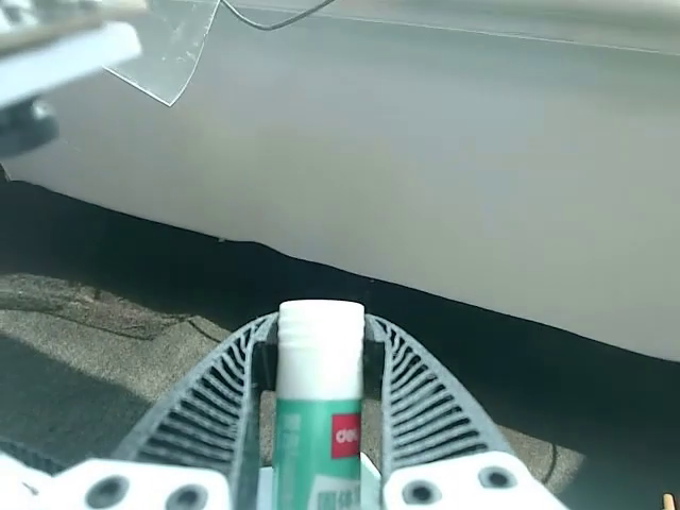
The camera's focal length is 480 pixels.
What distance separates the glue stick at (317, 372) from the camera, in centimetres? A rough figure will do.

11

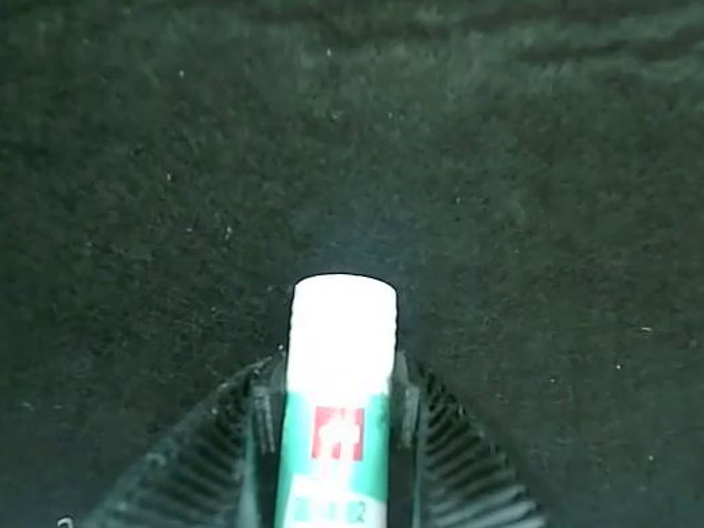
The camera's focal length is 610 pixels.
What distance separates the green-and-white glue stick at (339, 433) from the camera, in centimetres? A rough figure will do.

11

